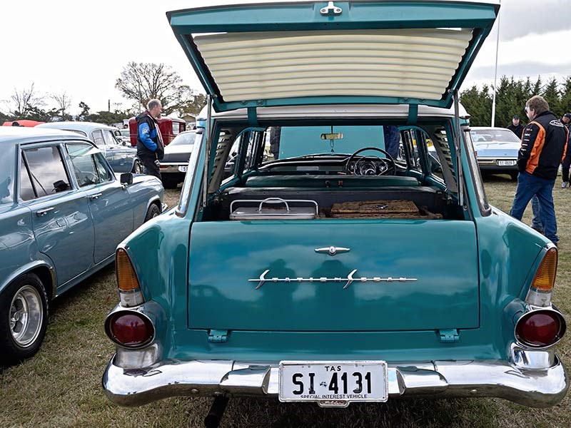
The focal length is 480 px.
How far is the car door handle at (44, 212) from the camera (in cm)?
374.0
